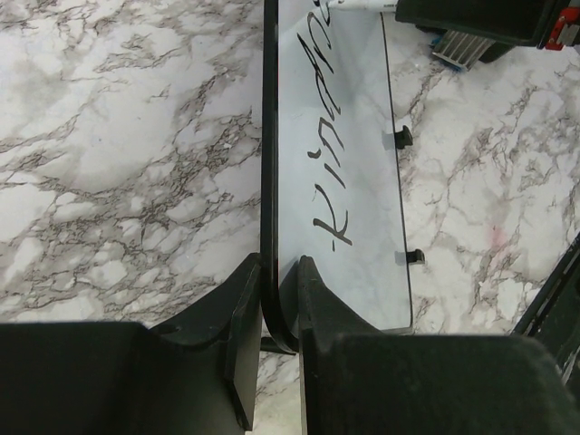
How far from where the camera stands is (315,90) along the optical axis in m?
0.196

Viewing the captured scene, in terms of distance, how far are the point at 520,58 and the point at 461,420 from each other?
0.717 m

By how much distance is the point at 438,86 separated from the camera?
19.95 inches

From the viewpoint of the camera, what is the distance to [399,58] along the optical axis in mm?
495

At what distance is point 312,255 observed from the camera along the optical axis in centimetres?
16.0

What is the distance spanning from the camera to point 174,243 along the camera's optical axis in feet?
1.143

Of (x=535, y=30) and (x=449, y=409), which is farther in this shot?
(x=535, y=30)

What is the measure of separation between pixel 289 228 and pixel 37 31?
382mm

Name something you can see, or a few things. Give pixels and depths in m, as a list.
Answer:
- lettering (328, 181): 0.194 m
- whiteboard (350, 110): 0.255 m

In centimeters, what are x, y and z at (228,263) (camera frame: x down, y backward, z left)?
(4.2, -36.0, 6.4)

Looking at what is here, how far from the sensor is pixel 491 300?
452 mm

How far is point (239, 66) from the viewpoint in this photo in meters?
0.414

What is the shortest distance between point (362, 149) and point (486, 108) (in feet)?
1.213

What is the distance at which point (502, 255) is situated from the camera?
474mm

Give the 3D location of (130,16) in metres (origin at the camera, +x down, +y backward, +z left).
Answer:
(-0.226, -0.386, 0.179)

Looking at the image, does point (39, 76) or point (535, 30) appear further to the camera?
point (39, 76)

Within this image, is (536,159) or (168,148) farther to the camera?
(536,159)

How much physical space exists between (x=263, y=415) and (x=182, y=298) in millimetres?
136
